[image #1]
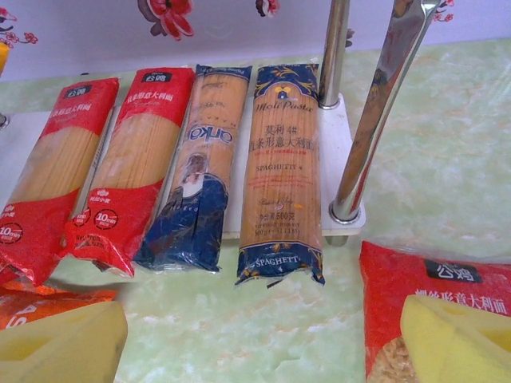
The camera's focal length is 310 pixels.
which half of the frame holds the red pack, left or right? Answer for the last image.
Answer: left
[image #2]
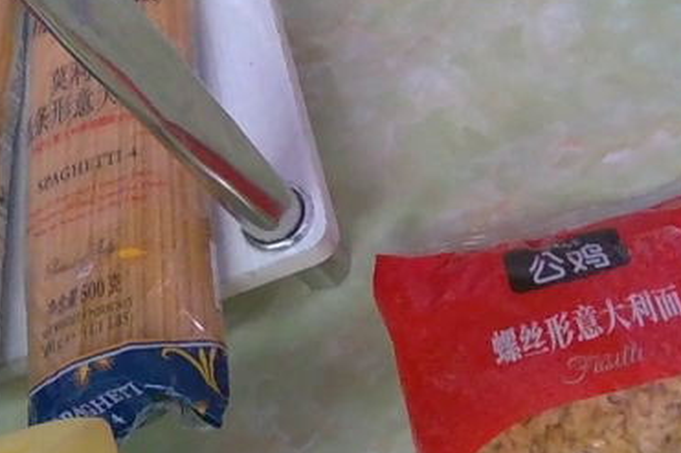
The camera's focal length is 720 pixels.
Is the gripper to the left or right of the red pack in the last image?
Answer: left
